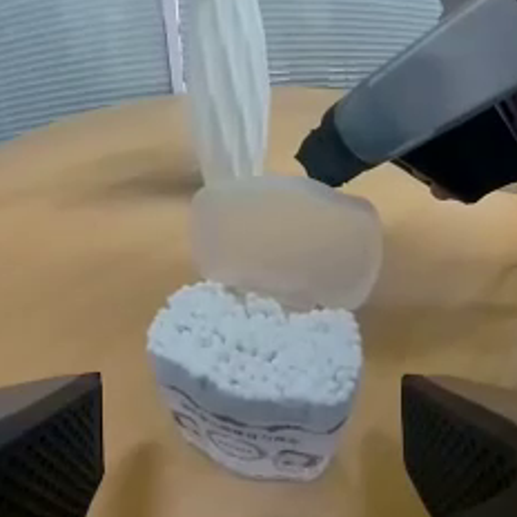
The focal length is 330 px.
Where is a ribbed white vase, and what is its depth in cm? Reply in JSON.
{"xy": [226, 52], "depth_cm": 24.3}
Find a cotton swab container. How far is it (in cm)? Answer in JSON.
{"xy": [255, 353], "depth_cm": 9.9}
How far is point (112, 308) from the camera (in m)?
0.21
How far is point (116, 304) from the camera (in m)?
0.21
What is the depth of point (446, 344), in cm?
17.6
